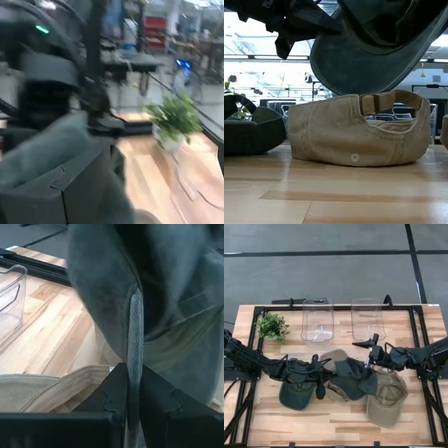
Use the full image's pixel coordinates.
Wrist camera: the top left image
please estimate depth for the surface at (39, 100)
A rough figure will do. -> Looking through the camera, the surface at (39, 100) is about 0.2 metres away.
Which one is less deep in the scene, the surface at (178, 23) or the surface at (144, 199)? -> Weighing the surface at (178, 23) against the surface at (144, 199) for camera distance, the nearer is the surface at (144, 199).
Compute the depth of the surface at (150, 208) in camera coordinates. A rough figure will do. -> The surface at (150, 208) lies at roughly 0.4 metres from the camera.
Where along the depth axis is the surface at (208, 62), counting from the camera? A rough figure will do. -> The camera sees the surface at (208, 62) at a depth of 4.2 metres.
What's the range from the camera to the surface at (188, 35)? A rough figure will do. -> Seen from the camera, the surface at (188, 35) lies at a depth of 4.2 metres.
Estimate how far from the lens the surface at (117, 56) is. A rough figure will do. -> The estimated depth of the surface at (117, 56) from the camera is 1.2 metres.
